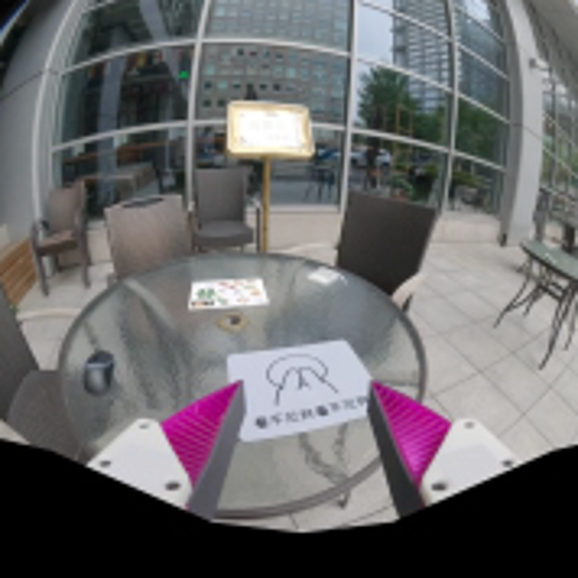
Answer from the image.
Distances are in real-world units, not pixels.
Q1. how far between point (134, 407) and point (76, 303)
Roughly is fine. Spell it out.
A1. Two hundred twenty-three centimetres.

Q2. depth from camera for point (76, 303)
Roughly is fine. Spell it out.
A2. One hundred ninety-seven centimetres.

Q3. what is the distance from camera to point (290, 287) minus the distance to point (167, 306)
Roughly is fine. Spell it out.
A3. Thirteen centimetres.

